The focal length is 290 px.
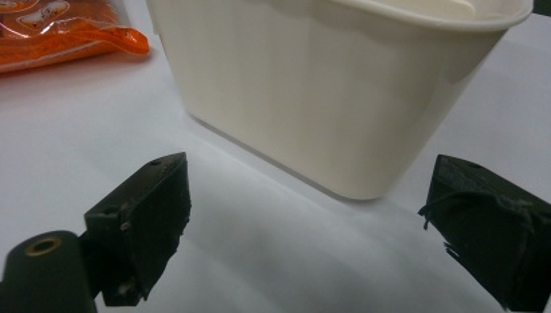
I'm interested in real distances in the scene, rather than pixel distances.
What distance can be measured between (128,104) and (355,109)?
15.0 cm

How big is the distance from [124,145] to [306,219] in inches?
4.20

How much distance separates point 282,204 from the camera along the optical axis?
0.141 meters

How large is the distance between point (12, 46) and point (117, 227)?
0.198 m

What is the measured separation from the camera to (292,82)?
103mm

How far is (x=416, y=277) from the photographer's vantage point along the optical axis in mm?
121

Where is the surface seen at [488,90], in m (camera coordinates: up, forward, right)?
(0.050, 0.218, 0.162)

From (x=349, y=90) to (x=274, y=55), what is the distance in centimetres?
2.9

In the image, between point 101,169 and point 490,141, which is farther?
point 490,141

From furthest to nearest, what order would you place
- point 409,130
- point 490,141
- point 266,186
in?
1. point 490,141
2. point 266,186
3. point 409,130

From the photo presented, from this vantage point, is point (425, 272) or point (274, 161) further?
point (274, 161)

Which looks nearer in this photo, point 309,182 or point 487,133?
point 309,182

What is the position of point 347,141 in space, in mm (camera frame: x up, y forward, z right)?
(5, 107, 27)

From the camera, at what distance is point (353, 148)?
0.356ft

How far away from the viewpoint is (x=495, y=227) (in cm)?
6.8

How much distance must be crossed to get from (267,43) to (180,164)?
1.93 inches

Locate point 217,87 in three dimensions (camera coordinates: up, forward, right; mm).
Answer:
(31, 133, -26)

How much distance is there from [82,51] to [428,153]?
0.776 ft

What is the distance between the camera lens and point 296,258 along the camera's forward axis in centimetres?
12.4

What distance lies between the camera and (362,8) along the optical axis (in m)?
0.070

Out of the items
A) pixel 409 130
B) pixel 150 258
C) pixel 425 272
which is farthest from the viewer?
pixel 425 272

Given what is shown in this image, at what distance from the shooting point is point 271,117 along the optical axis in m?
0.124

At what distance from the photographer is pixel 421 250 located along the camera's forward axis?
5.09 inches
